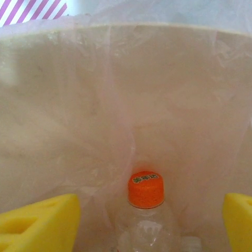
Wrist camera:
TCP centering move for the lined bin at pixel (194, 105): 1.0 in right / 1.3 in up.
